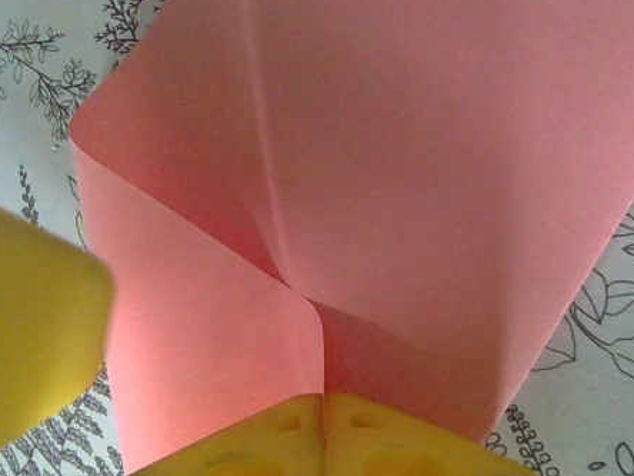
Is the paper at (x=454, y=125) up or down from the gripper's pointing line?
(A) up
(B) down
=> A
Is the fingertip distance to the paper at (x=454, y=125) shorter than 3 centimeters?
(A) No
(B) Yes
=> A
